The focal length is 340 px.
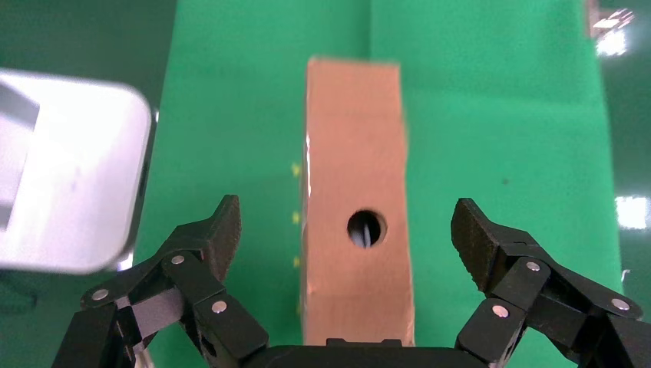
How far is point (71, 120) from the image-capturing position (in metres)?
0.462

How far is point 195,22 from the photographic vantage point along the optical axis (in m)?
0.488

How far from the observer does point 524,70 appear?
1.527 ft

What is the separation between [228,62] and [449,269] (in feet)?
1.342

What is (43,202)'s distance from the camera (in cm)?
44.0

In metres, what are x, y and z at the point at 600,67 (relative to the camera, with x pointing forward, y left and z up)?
(0.466, -0.384, 0.170)

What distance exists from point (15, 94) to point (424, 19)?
0.590m

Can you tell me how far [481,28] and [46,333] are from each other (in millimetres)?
711

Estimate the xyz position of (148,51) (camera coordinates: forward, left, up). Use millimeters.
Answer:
(482, 260, 198)

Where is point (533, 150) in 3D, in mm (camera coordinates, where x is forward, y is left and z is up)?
(443, -275, 50)

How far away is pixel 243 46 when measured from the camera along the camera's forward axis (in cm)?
47.9

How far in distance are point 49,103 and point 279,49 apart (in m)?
0.334

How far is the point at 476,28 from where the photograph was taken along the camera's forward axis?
1.574 ft

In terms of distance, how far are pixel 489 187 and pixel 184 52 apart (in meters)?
0.462

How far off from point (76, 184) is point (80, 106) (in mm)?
112

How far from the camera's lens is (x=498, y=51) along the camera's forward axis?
47.2cm

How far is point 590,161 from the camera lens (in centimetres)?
43.9

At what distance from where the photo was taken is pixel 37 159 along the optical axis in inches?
17.78
